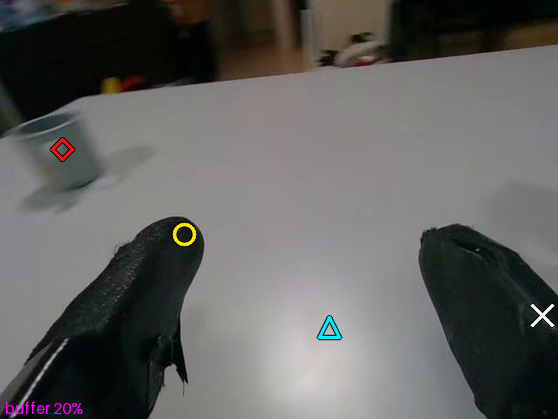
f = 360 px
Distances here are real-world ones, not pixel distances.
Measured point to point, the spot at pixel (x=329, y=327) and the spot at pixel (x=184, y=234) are 15.0 centimeters apart.
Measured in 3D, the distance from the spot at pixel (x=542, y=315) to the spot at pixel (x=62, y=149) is 45.1 centimeters.
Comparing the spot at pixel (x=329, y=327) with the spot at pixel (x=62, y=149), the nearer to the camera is the spot at pixel (x=329, y=327).
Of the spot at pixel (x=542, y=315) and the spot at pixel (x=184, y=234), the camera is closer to the spot at pixel (x=542, y=315).
